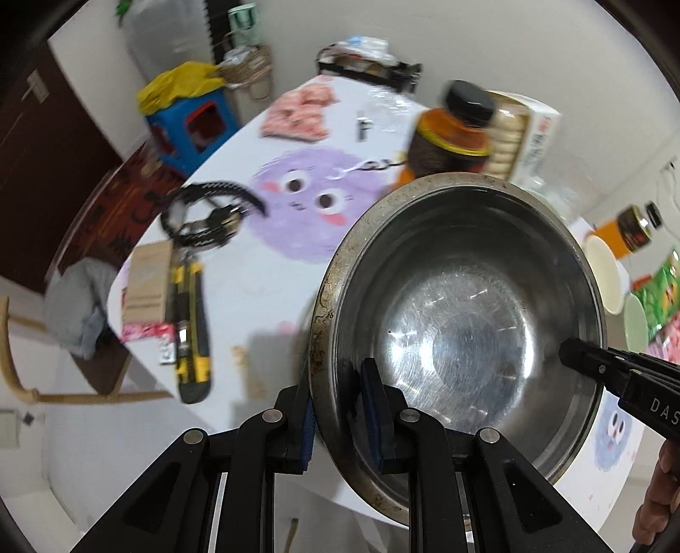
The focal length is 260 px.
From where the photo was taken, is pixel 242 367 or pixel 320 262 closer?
pixel 242 367

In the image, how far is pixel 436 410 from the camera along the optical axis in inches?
5.19

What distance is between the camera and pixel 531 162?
9.25 inches

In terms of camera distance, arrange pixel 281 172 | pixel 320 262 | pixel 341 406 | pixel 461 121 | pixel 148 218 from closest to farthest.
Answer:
pixel 341 406 < pixel 461 121 < pixel 320 262 < pixel 281 172 < pixel 148 218

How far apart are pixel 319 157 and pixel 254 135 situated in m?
0.112

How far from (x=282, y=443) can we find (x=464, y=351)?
117 mm

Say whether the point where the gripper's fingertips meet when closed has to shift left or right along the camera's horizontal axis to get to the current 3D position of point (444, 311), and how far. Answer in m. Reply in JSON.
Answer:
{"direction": "right", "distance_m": 0.060}

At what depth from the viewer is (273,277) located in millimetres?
252

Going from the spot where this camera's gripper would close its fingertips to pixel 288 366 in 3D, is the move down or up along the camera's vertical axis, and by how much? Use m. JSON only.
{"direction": "down", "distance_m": 0.027}

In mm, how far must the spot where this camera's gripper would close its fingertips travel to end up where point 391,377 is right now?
28

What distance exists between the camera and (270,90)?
3.261 feet

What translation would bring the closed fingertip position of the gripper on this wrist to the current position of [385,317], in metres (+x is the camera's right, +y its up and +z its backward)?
(0.023, 0.025, -0.005)

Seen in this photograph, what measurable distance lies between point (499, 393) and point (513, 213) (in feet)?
0.361

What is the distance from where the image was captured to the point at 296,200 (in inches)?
10.88

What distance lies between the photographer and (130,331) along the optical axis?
0.217 meters

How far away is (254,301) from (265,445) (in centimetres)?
19.5

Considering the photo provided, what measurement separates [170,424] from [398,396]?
1098mm

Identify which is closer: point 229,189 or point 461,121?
point 461,121

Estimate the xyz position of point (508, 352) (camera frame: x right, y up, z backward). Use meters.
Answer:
(0.110, -0.035, -0.144)

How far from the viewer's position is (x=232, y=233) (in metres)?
0.257

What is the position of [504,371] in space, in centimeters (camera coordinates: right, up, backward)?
(10.5, -4.7, -14.1)

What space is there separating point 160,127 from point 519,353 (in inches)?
52.96

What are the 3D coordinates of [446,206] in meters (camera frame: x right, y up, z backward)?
(0.051, 0.045, -0.115)

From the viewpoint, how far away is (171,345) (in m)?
0.219

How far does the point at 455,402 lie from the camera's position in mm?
135

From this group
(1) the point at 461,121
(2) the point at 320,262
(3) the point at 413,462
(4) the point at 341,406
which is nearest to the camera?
(3) the point at 413,462

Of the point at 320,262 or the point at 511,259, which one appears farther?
the point at 320,262
